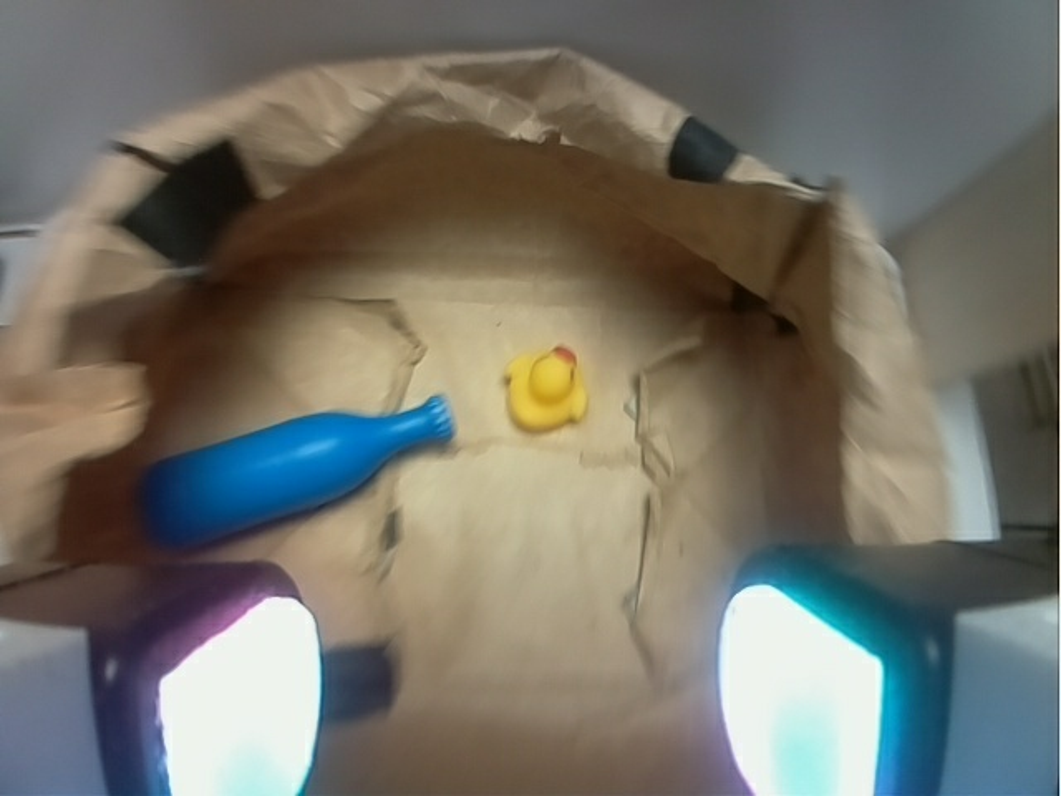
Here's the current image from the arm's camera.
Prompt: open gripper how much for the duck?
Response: 3cm

